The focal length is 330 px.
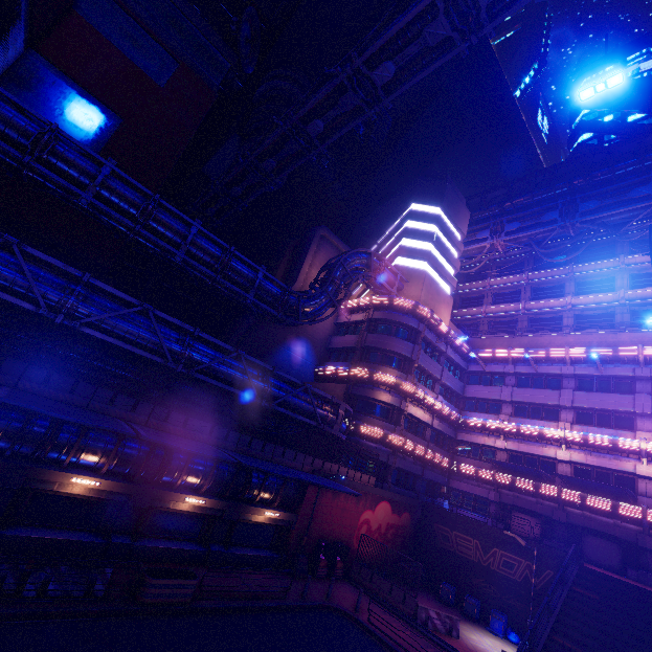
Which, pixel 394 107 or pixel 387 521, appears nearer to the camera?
pixel 387 521

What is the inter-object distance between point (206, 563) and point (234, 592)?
267 cm

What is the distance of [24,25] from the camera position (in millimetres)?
21642

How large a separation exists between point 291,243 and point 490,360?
85.3 ft

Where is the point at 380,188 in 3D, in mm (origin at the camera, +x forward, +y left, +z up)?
(63268, -10217, 25759)

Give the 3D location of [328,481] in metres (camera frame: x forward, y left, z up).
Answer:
(19.16, -0.11, -8.96)

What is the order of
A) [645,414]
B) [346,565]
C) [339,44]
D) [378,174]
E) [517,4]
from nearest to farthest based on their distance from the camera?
[517,4], [346,565], [645,414], [339,44], [378,174]

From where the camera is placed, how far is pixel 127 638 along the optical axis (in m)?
10.6

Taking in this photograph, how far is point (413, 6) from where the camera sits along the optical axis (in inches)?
552

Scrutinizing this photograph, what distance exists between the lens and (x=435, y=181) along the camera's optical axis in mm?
39582

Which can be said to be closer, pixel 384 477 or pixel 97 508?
pixel 97 508

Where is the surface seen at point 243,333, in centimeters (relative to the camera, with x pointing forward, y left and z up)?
(2923, 723, -65)

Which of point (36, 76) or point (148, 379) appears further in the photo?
point (36, 76)

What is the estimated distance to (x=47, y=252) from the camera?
74.4 ft

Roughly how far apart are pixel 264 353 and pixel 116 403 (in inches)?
638

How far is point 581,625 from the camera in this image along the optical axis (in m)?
17.4

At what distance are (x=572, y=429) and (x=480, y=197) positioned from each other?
3253cm

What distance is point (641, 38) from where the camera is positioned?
241 feet

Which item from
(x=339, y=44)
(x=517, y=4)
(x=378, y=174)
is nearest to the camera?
(x=517, y=4)

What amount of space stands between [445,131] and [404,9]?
2231 inches

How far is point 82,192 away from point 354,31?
5367 centimetres

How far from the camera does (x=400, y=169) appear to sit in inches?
2510

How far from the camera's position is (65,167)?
16.6m
